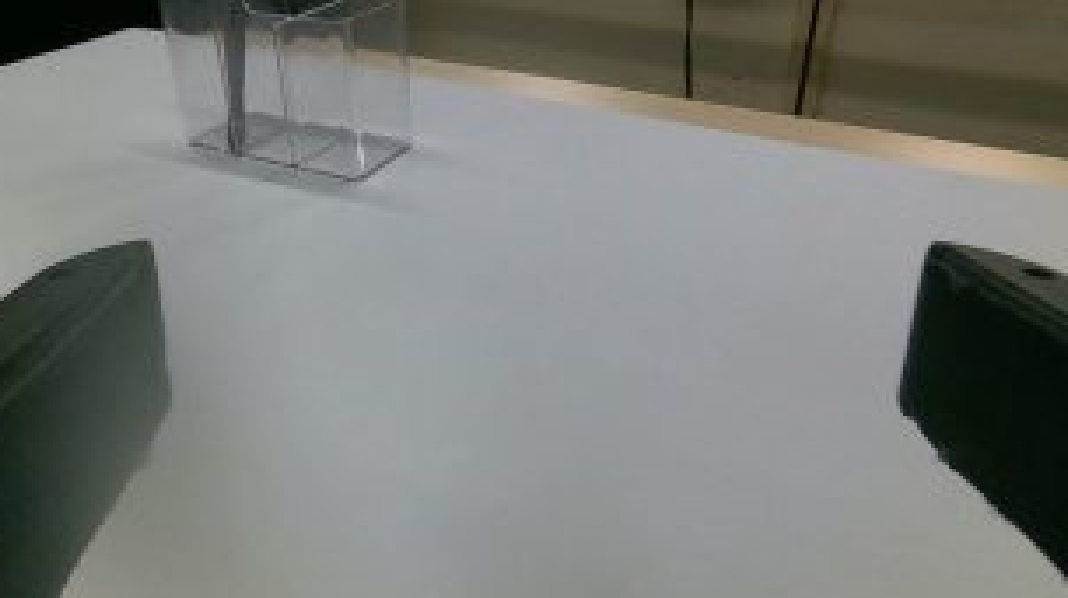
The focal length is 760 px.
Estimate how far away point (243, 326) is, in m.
0.290
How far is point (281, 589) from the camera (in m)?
0.191
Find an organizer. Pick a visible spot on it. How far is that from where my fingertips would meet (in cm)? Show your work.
Where the fingertips would meet: at (524, 260), depth ~ 11.2 cm
Organizer: at (288, 50), depth ~ 37.9 cm
Ahead = object depth - fingertip depth = 37.9 - 11.2 = 26.7 cm
Right of the fingertips ~ -9.6 cm
Down from the fingertips ~ -8.9 cm
Distance = sqrt(ahead**2 + right**2 + down**2) = sqrt(26.7**2 + (-9.6)**2 + (-8.9)**2) = 29.7 cm
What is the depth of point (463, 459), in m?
0.228
